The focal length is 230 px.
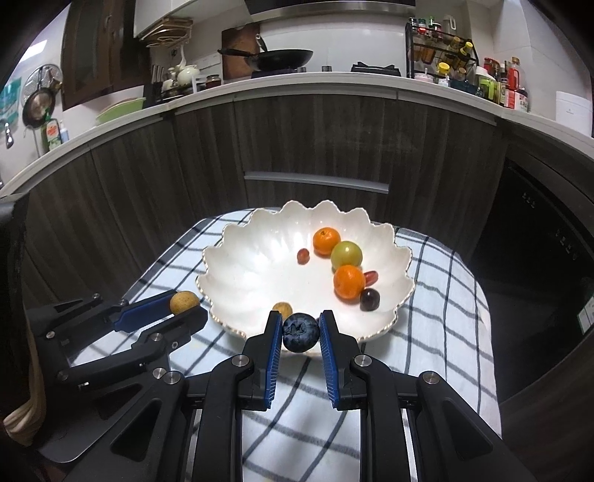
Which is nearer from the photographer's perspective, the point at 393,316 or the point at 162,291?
the point at 393,316

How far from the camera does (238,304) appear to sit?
30.0 cm

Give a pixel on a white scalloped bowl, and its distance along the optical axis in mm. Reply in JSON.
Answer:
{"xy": [253, 274], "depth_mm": 354}

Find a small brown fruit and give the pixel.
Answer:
(282, 309)

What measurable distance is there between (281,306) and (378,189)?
65.0 cm

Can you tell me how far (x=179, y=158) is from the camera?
95.6cm

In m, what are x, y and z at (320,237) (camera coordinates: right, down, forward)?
(0.032, -0.029, 0.365)

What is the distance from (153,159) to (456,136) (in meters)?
1.197

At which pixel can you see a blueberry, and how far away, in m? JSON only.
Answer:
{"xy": [301, 332], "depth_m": 0.112}

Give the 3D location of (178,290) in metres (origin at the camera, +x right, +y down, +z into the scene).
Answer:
(-0.201, 0.057, 0.338)

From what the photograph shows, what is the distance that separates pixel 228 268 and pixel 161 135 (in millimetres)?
912

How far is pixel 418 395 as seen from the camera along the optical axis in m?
0.060

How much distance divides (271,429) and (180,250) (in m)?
0.365

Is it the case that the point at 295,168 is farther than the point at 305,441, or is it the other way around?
the point at 295,168

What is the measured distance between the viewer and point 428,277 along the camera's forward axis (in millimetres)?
331

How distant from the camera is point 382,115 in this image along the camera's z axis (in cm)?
59.9

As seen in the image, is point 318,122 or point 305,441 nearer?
point 305,441

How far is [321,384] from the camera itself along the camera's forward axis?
22.4 centimetres

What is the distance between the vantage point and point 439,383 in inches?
2.37

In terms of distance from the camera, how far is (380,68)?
2.097ft
